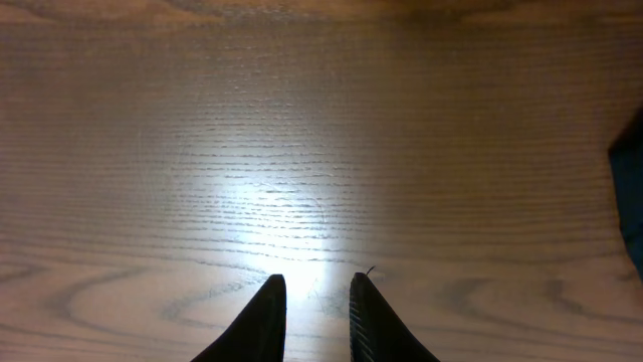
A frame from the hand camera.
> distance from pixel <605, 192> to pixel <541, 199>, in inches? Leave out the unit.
1.7
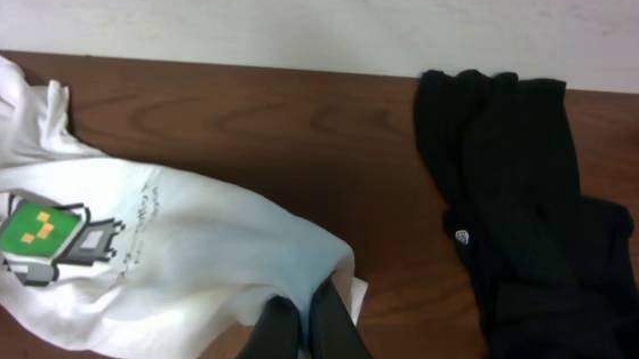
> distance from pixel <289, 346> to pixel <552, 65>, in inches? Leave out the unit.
24.7
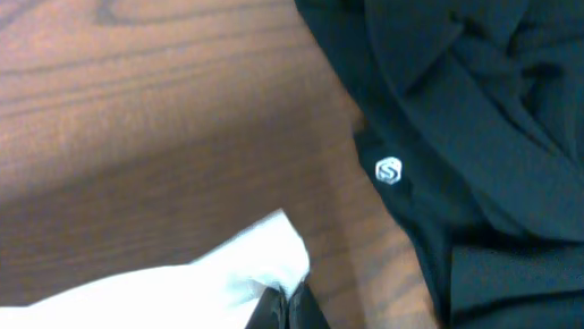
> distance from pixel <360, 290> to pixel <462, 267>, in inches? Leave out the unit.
2.7
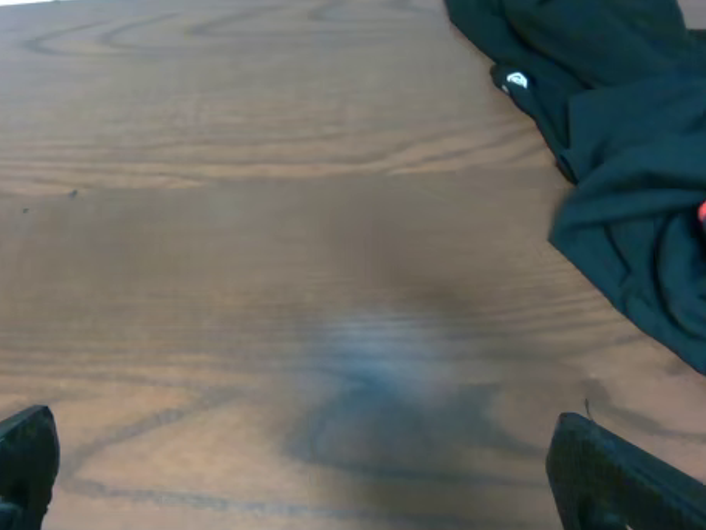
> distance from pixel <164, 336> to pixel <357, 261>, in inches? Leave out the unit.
5.6
